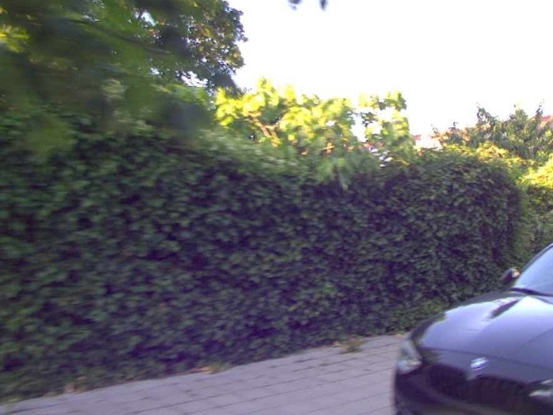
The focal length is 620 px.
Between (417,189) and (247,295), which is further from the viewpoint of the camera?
(417,189)

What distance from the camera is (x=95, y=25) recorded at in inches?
97.3

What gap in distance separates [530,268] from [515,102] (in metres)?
17.8

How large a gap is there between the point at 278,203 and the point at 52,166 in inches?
97.7

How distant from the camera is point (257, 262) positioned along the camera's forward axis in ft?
22.6

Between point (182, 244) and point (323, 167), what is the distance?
1.86 m

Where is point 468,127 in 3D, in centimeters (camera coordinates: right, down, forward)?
(656, -264, 2075)

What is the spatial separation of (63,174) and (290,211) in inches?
106

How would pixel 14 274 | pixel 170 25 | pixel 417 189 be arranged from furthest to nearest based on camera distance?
pixel 417 189 → pixel 14 274 → pixel 170 25

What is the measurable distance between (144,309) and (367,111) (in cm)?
452

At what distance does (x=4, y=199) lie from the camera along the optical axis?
5.17 meters

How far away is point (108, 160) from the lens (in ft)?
18.3

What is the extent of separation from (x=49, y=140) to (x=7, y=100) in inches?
102

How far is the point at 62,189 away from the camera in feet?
17.7

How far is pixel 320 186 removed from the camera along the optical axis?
7319 millimetres

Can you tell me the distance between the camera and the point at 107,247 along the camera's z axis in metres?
5.78

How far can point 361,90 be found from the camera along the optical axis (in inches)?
332

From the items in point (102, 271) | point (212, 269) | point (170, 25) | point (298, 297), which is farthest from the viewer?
point (298, 297)

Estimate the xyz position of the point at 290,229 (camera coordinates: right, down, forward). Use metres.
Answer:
(0.18, 0.25, 7.11)

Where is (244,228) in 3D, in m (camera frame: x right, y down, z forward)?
(-0.35, 0.22, 6.83)

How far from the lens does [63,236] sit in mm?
5525

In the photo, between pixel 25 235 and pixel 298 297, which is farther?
pixel 298 297

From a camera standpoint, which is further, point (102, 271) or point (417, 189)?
point (417, 189)
